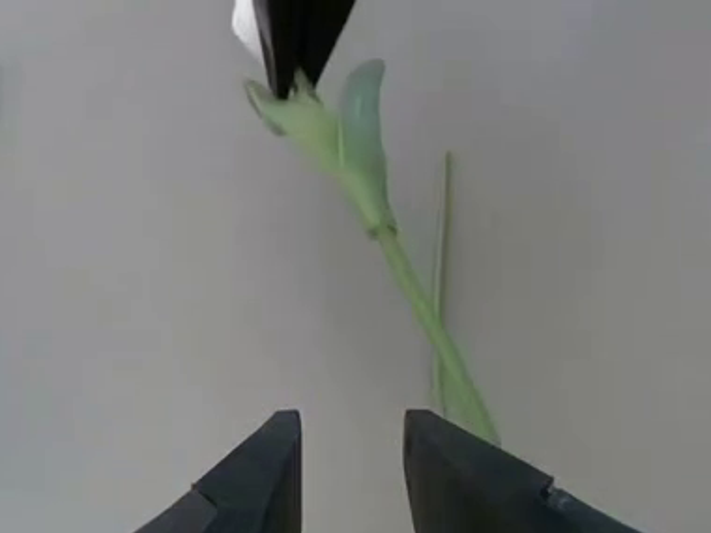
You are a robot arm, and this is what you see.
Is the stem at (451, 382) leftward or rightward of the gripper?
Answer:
right
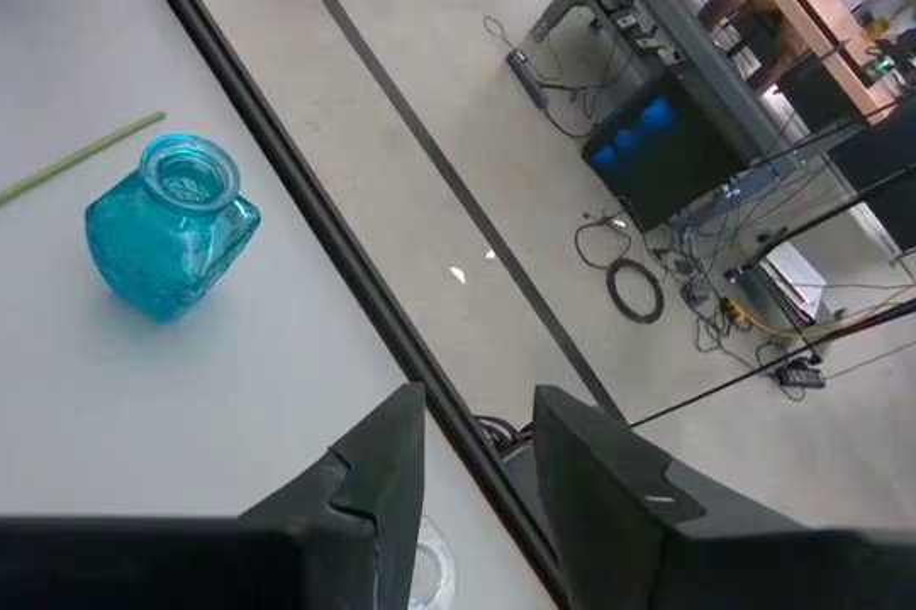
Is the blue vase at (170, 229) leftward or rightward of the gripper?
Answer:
left
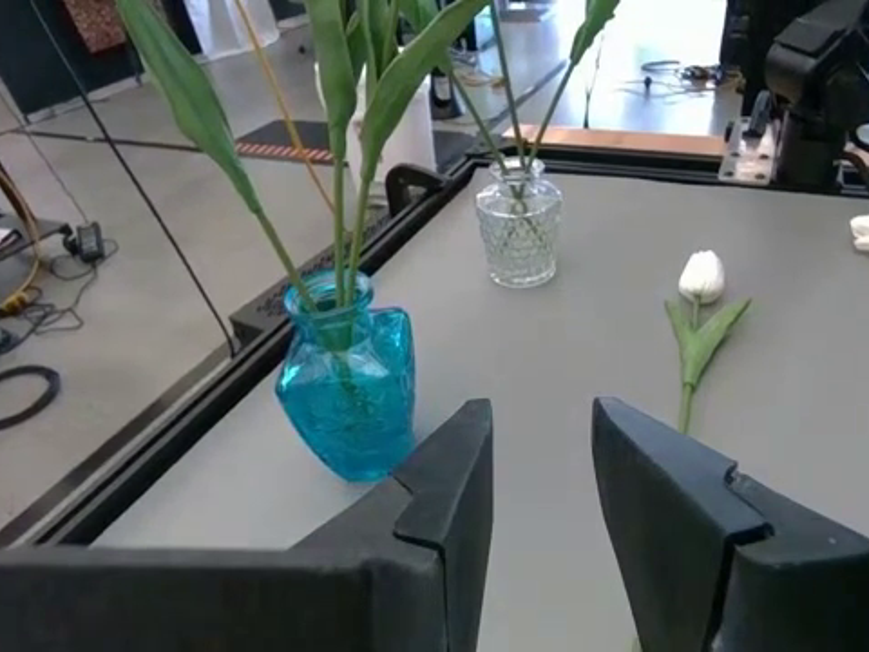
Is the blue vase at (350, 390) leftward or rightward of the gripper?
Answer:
left
